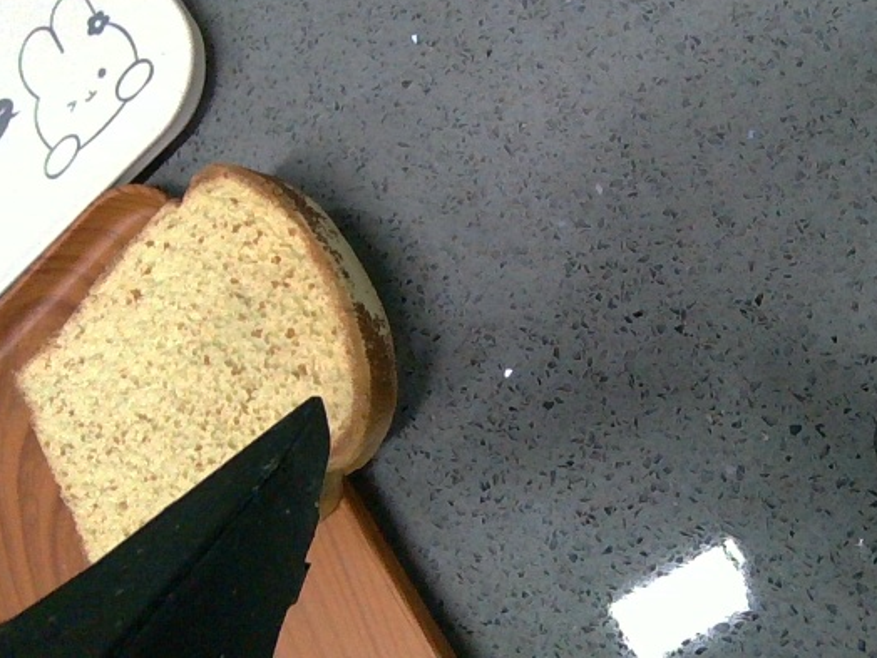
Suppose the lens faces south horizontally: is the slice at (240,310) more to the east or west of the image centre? east
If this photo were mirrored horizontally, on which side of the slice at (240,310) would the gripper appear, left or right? left
